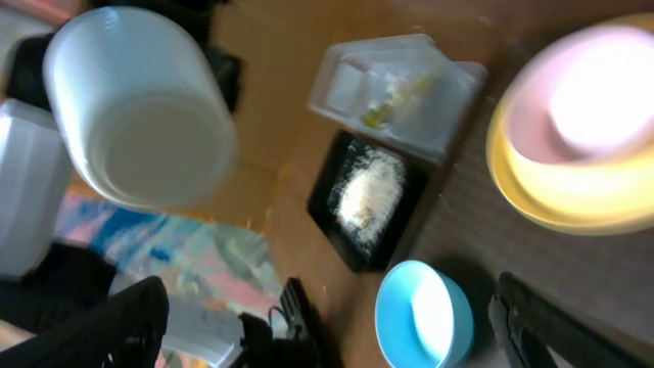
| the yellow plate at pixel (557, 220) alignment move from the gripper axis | right 203 millimeters, then down 78 millimeters |
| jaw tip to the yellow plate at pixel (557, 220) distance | 281 millimeters |
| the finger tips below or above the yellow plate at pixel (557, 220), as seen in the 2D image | below |
